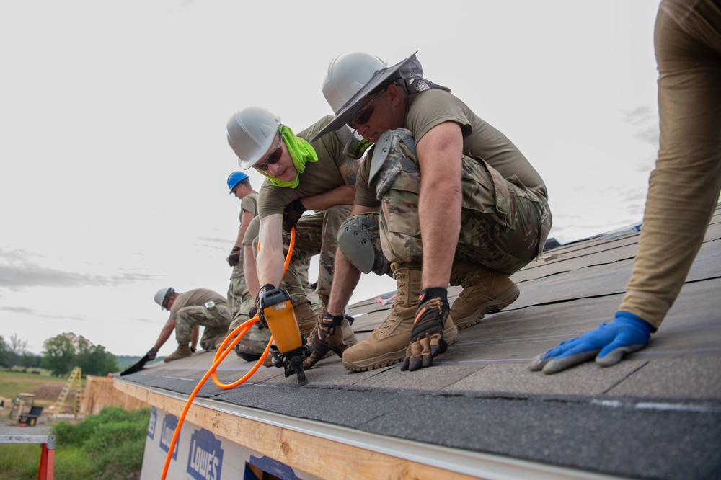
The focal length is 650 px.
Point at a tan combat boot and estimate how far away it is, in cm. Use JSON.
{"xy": [394, 328], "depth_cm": 149.7}
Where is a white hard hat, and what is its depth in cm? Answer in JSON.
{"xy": [349, 77], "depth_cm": 169.7}
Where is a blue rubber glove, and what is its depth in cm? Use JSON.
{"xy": [598, 344], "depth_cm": 105.3}
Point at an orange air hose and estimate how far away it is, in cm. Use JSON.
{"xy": [220, 357], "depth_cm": 196.2}
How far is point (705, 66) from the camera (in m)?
1.05
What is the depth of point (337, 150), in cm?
216.8
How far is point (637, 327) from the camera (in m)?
1.06
